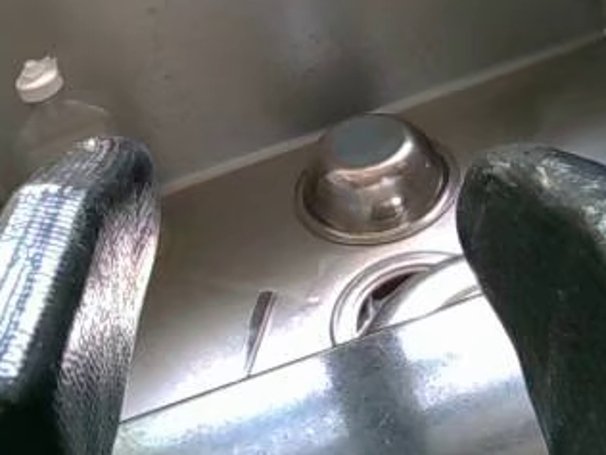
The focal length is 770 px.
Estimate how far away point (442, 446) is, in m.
0.118
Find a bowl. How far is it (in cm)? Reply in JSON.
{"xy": [372, 175], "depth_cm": 53.4}
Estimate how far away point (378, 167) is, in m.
0.535
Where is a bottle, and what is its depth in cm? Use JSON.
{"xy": [56, 112], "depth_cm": 50.3}
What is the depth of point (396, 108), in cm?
63.8
